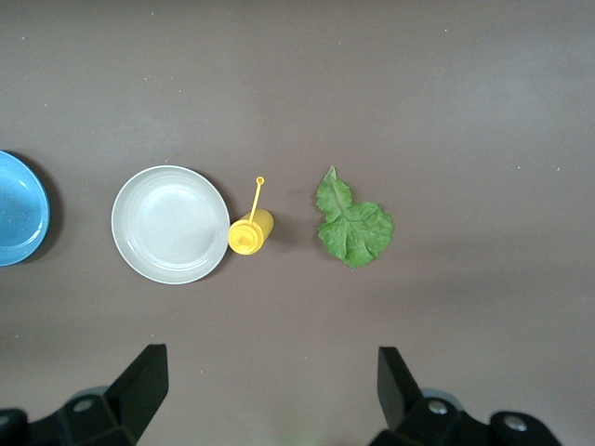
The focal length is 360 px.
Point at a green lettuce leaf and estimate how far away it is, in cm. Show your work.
Location: (356, 232)
Edges: (317, 198), (380, 251)
Size in the image = √((380 - 317)² + (251 - 198)²) = 82 px
Physical size ≈ 14.0 cm
Distance from the camera = focal length · physical size / size in the image = 360 · 14.0 / 82 = 61.5 cm
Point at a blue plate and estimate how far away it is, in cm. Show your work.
Location: (23, 197)
Edges: (24, 164), (24, 258)
Size in the image = 258 - 164 = 94 px
Physical size ≈ 15.9 cm
Distance from the camera = focal length · physical size / size in the image = 360 · 15.9 / 94 = 60.9 cm
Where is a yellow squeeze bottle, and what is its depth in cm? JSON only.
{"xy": [248, 232], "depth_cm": 45.8}
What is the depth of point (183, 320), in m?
0.643
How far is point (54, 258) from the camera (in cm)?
63.0
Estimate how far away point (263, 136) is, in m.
0.589
